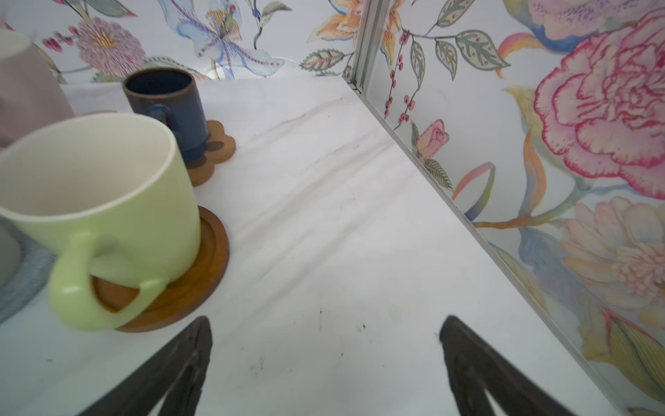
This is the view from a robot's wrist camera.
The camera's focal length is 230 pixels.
How far left/right must the TCP travel to sit in line with the light green cup near column 98, row 192? Answer in a sentence.
=> I need to move sideways to line up with the light green cup near column 98, row 192, and the move is 159 mm to the left.
What two moves in the plane normal to the approach direction would put the TCP in line with the blue cup near column 167, row 100? Answer in a sentence.
=> For a straight-on approach to the blue cup near column 167, row 100, shift the end effector 145 mm to the left and 64 mm up.
The brown wooden disc near column 188, row 292 is to the right of the end effector, true? True or false?
=> False.
tcp to the blue cup near column 167, row 100 along the approach axis, how far
Answer in a sentence.
=> Measured along the approach axis, the fingertips are short of the blue cup near column 167, row 100 by 176 mm.
